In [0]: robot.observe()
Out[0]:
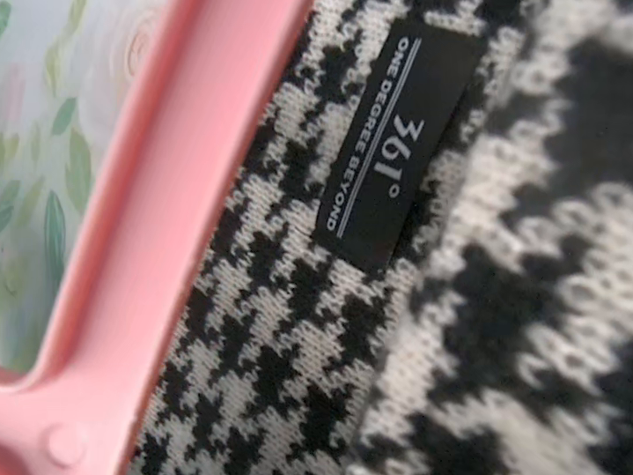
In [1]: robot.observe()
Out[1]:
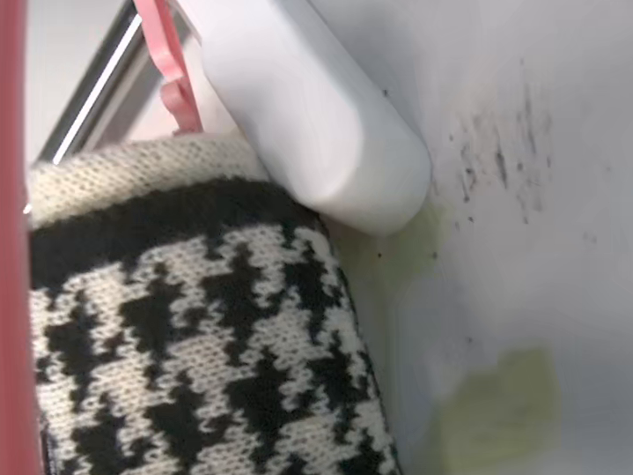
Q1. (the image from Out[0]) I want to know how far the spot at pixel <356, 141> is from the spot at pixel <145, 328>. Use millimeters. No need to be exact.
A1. Around 106 mm.

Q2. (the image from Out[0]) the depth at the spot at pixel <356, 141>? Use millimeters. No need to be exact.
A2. Around 173 mm.

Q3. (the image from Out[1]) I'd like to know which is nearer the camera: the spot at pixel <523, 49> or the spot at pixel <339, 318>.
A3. The spot at pixel <339, 318>.

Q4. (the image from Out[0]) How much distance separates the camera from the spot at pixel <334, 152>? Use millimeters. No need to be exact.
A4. Around 179 mm.

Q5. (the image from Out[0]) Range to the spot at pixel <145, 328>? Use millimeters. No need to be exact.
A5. Around 79 mm.

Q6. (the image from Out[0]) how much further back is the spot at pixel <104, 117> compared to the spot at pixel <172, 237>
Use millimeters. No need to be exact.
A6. Around 217 mm.

